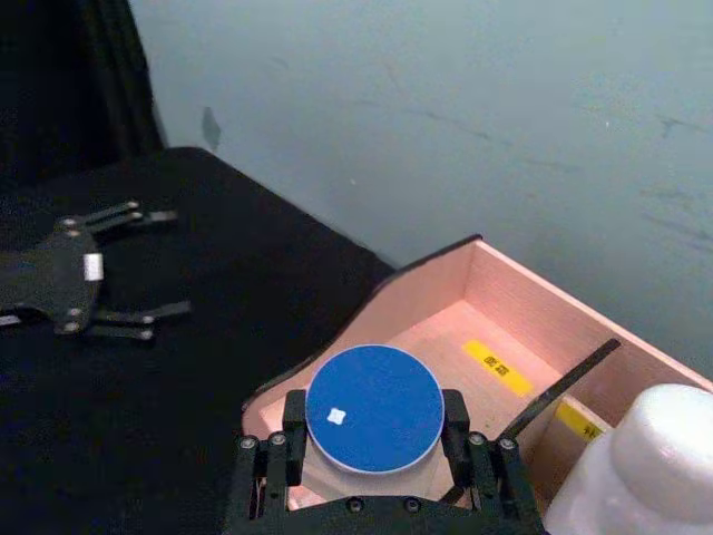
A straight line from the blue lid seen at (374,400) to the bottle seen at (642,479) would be 9 centimetres long.
